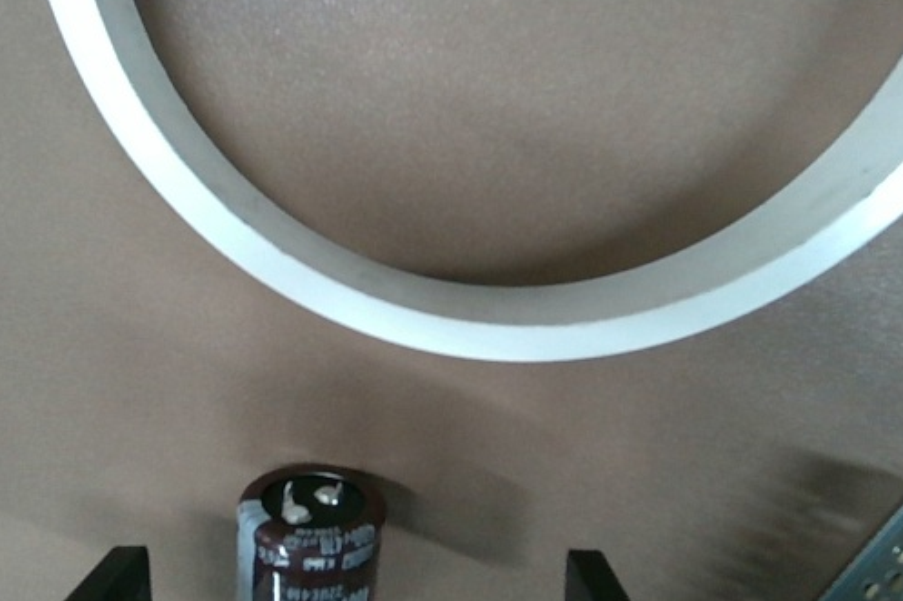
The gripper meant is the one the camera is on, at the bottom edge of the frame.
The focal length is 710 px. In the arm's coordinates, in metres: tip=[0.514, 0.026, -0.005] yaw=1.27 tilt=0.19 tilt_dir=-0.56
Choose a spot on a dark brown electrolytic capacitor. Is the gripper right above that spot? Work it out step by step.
Dark brown electrolytic capacitor: pixel (307, 592)
Spot straight below the gripper: (357, 587)
Error right in the picture ≈ -0.007 m
Error up in the picture ≈ 0.016 m
Picture right, in the arm's axes = (cos(yaw), sin(yaw)) = (cos(1.27), sin(1.27)) = (0.296, 0.955)
Picture up, in the arm's axes = (-sin(yaw), cos(yaw)) = (-0.955, 0.296)
Move = error right · picture right + error up · picture up = -0.007 · (0.296, 0.955) + 0.016 · (-0.955, 0.296) = (-0.017, -0.002) m
Goal = tip + move = (0.514, 0.026) + (-0.017, -0.002) = (0.497, 0.024) m
Distance to move = √((-0.017)² + (-0.002)²) = 0.017 m
Lined up (within 0.02 m)? 0.017 < 0.02, so yes
